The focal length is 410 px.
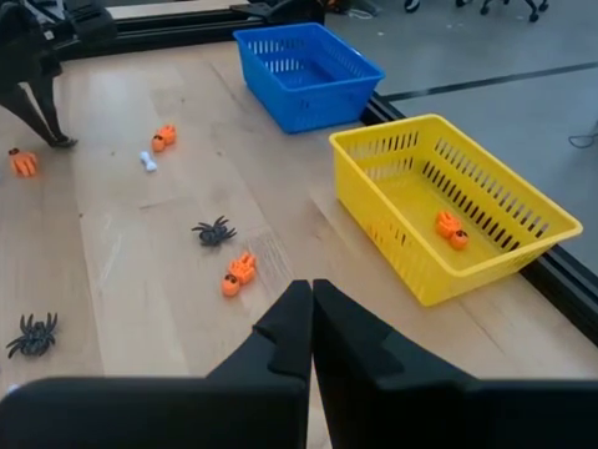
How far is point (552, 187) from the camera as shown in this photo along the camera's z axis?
1.86 meters

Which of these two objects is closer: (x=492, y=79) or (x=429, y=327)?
(x=429, y=327)

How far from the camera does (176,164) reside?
14.75 inches

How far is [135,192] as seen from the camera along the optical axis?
34.2 cm

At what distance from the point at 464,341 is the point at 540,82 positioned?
9.459ft

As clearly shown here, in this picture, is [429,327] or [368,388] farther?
[429,327]

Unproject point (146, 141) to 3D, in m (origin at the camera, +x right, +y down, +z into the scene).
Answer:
(-0.152, -0.083, 0.393)

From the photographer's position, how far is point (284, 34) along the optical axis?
48.5 centimetres

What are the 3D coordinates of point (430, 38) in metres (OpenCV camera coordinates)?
(0.953, -1.361, 3.025)

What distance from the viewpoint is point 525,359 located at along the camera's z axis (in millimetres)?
275

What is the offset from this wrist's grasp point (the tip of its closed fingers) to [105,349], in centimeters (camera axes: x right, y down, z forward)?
(-12.5, 6.0, 13.6)

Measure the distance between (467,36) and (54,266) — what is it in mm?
3464

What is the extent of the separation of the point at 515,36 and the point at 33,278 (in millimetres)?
3710

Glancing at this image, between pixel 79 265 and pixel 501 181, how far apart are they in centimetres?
32.1

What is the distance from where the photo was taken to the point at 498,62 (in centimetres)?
279.5

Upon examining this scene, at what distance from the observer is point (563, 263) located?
0.31 metres

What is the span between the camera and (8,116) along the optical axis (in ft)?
1.32

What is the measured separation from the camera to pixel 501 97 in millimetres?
2430

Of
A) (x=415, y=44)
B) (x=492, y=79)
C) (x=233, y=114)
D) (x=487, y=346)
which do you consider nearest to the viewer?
(x=487, y=346)

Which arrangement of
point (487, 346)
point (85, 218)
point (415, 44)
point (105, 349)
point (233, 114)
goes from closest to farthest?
point (105, 349)
point (487, 346)
point (85, 218)
point (233, 114)
point (415, 44)

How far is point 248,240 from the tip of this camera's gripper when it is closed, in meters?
0.21

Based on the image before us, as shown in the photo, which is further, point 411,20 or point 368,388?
point 411,20

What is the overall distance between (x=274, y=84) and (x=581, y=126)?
2.44m

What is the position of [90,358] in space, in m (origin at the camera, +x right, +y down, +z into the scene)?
(-0.129, 0.083, 0.240)

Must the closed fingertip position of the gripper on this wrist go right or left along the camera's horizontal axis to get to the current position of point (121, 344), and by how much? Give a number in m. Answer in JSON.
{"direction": "left", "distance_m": 0.116}

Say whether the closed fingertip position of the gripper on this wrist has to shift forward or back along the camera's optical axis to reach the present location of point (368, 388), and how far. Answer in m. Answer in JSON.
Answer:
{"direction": "back", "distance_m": 0.047}

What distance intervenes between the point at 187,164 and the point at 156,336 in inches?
6.98
